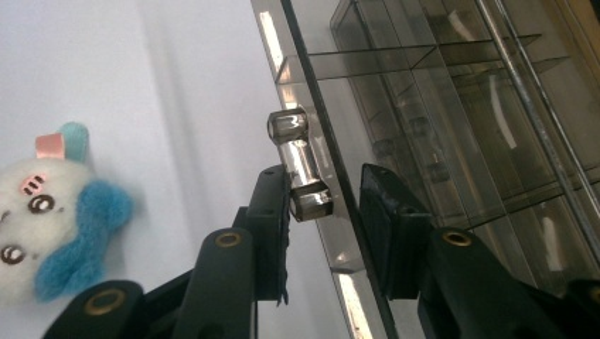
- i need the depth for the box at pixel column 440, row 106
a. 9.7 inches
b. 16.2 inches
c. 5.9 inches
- c.
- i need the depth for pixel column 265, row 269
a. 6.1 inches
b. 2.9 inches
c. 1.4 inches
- b.
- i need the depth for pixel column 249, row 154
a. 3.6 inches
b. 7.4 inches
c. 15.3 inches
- b.
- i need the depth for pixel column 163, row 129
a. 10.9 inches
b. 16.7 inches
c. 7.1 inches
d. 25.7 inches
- c.
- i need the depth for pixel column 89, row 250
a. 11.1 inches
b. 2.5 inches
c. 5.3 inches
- c.
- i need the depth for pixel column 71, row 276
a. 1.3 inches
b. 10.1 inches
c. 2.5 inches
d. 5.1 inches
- d.
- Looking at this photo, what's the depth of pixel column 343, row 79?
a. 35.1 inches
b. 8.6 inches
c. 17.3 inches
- b.
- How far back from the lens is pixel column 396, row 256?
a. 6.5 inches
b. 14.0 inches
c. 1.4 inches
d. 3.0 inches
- d.
